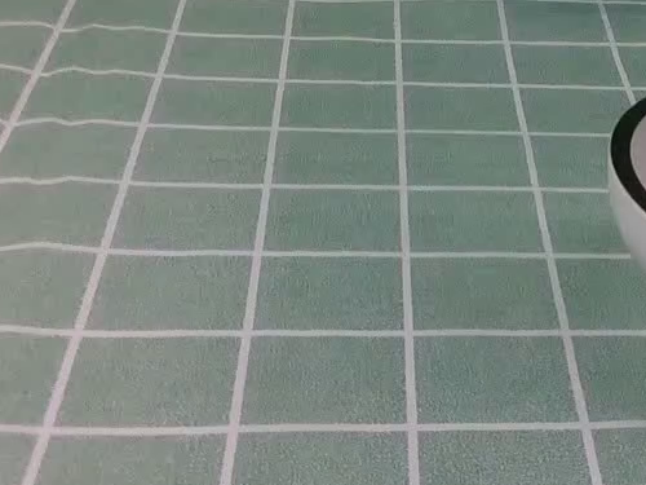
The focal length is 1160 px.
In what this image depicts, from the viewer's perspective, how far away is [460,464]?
306 mm

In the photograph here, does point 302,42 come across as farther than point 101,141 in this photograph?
Yes

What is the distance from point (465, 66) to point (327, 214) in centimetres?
12.2

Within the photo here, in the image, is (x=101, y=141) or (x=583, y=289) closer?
(x=583, y=289)

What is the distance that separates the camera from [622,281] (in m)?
0.367

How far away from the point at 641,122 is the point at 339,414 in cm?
12.6

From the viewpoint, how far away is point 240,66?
0.488 meters

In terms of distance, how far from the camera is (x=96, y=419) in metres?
0.326

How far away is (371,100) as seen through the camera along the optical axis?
465 mm

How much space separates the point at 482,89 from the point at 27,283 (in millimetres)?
195

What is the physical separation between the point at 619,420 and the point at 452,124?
0.541 feet

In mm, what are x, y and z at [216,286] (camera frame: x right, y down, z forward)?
(-32, 14, 371)

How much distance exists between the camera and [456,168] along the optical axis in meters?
0.422

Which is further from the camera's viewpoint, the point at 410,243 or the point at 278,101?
the point at 278,101

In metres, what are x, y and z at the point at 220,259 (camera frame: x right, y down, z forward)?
(-0.032, 0.005, 0.382)

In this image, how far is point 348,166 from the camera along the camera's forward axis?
42.5 cm

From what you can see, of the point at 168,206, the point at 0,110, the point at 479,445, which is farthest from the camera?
the point at 0,110

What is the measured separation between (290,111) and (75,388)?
162 millimetres

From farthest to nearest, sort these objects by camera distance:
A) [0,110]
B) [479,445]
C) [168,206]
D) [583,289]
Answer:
1. [0,110]
2. [168,206]
3. [583,289]
4. [479,445]

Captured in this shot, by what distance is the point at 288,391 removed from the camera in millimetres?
331

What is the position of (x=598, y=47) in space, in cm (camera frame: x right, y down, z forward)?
(12.1, -8.6, 50.2)

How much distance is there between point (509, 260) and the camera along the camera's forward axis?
377mm
